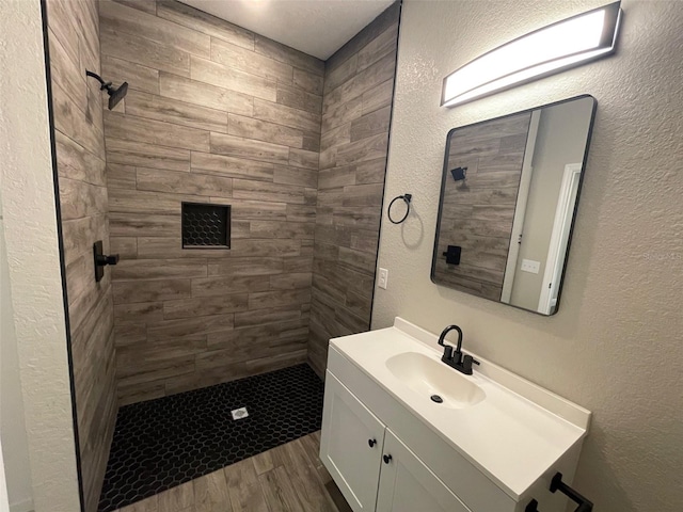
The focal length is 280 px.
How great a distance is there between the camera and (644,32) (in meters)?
0.82

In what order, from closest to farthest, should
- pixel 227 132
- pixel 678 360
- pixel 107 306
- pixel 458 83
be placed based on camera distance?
pixel 678 360 < pixel 458 83 < pixel 107 306 < pixel 227 132

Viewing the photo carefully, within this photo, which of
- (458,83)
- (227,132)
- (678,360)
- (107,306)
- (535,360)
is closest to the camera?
(678,360)

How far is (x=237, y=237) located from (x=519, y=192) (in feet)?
6.02

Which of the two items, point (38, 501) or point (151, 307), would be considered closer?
point (38, 501)

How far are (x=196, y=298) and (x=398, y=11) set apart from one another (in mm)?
2283

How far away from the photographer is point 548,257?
1.05 meters

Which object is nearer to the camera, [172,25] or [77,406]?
[77,406]

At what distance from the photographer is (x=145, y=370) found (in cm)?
203

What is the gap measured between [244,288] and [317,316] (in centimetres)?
67

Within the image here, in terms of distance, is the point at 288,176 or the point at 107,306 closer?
the point at 107,306

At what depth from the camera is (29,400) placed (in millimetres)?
1041

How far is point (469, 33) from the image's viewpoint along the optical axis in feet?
4.21

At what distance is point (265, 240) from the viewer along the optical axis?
2291mm

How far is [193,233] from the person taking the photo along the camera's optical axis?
2.05 m

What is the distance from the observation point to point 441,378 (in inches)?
52.1

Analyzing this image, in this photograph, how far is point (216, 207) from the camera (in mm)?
2105

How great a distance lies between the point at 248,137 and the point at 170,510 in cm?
225

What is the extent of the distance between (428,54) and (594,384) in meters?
1.61

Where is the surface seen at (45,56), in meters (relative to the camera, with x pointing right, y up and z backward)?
(-0.96, 0.65, -0.92)

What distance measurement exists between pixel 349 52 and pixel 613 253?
2.01m

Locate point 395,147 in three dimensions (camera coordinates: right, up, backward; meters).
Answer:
(0.32, 0.64, -1.66)

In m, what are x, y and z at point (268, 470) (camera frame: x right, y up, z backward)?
(-0.42, -1.23, -1.62)
